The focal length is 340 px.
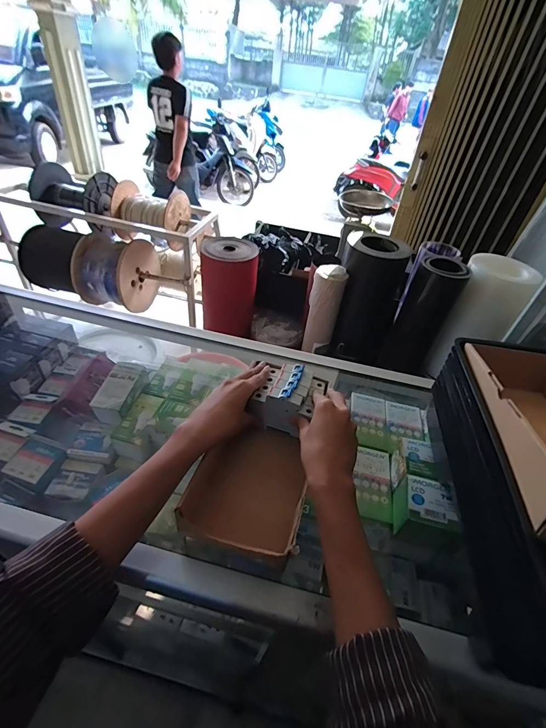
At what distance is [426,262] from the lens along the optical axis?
1.195 meters

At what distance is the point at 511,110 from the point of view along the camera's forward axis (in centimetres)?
179.5

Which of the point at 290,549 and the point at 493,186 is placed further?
the point at 493,186

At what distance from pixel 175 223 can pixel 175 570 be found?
158.2cm

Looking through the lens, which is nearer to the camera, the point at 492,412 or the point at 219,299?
the point at 492,412

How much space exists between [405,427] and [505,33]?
215.2 cm

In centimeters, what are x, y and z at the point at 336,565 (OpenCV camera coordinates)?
(5.4, 17.1, 28.7)

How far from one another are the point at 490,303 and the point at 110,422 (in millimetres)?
1327

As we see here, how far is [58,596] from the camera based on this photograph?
0.257 m

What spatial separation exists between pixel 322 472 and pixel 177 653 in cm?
110.0

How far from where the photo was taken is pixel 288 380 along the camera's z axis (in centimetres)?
45.4

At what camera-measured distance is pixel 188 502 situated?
37.5 cm

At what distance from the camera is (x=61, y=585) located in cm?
26.0

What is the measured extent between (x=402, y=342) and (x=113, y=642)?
1.394 metres

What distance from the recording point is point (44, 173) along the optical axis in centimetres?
165.0

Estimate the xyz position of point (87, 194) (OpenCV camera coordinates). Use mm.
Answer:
(-896, -819, 1634)

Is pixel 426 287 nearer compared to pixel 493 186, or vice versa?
pixel 426 287

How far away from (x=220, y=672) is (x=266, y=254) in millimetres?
1600

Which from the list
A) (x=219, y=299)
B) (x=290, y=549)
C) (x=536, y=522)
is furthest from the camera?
(x=219, y=299)

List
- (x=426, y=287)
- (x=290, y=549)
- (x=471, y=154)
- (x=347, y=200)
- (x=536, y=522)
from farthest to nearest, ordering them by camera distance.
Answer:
(x=471, y=154) → (x=347, y=200) → (x=426, y=287) → (x=290, y=549) → (x=536, y=522)

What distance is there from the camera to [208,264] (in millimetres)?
1443

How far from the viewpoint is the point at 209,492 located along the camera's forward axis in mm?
400

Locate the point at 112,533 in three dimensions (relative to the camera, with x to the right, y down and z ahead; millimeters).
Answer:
(-142, 150, 299)
